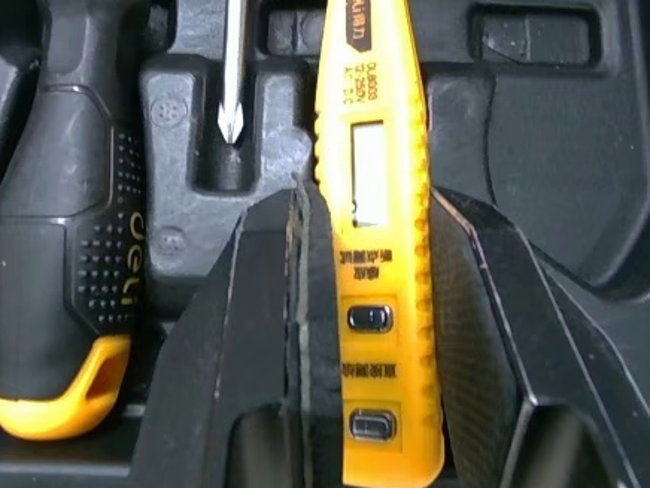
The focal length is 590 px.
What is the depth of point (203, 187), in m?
0.11
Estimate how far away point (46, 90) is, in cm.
10.1
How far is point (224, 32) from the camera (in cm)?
11.4
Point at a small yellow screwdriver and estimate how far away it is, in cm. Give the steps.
Pixel: (371, 175)
Opposite edges: (316, 153), (425, 147)
Size in the image = √((425 - 316)² + (153 - 147)²) = 109 px
Physical size ≈ 1.8 cm
Depth = focal length · physical size / size in the image = 590 · 1.8 / 109 = 9.7 cm
